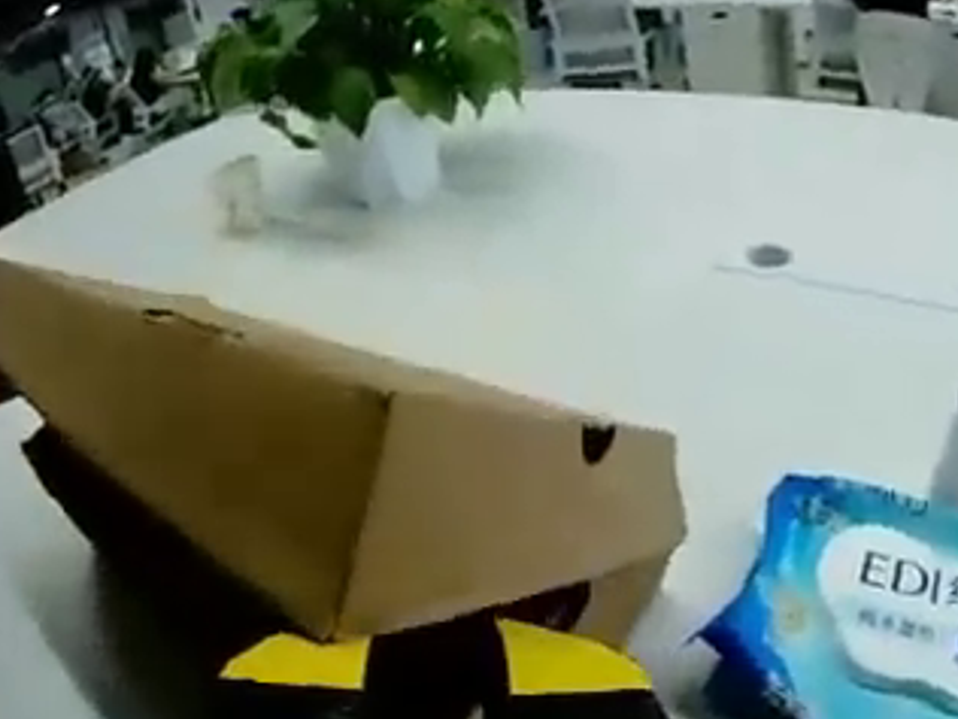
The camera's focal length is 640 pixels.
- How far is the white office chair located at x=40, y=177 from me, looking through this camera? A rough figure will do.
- It's about 167 inches away.
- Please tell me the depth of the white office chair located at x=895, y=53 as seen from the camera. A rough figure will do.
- Around 79 inches.
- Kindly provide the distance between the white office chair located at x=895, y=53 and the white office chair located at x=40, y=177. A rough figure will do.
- Straight line: 215 inches.
